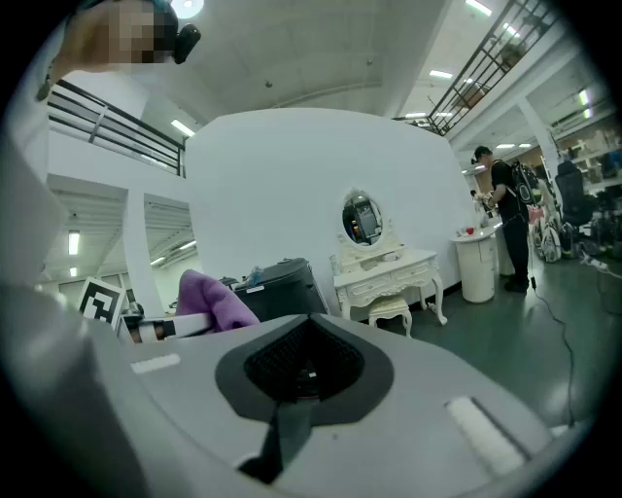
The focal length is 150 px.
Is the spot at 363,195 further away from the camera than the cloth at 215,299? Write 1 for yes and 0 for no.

1

